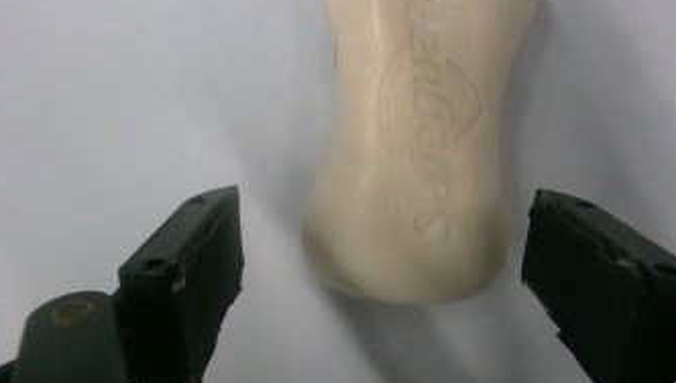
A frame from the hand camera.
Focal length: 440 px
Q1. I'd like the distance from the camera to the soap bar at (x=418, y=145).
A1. about 97 mm

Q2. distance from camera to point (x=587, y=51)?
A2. about 124 mm

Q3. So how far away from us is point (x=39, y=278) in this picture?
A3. about 140 mm

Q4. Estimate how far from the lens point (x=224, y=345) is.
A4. about 138 mm

